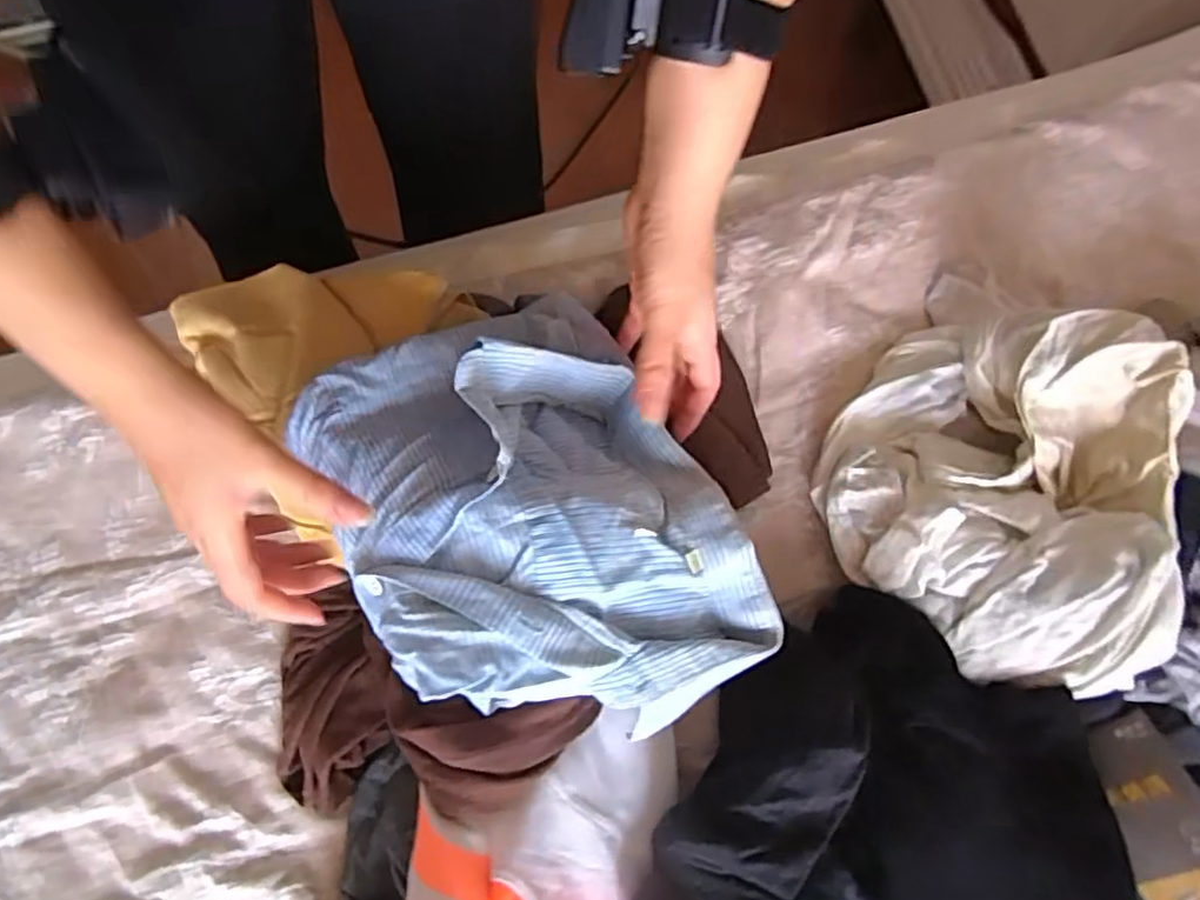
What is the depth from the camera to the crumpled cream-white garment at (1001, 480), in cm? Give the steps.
Opposite edges: (1074, 310), (1077, 700)
Physical size across the line of sight ≈ 23.7 cm
Size in the image = √((1077 - 1074)² + (700 - 310)²) = 390 px
Focal length ≈ 720 px
Depth = focal length · physical size / size in the image = 720 · 23.7 / 390 = 43.8 cm
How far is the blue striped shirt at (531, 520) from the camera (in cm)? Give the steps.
Opposite edges: (434, 332), (638, 739)
Physical size across the line of sight ≈ 24.1 cm
Size in the image = √((638 - 434)² + (739 - 332)²) = 455 px
Depth = focal length · physical size / size in the image = 720 · 24.1 / 455 = 38.1 cm
